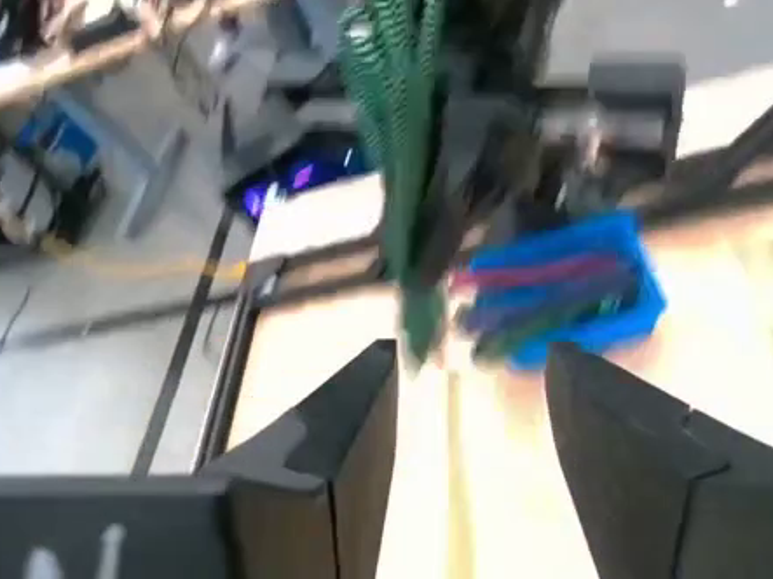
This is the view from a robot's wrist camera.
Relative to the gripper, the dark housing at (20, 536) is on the left.
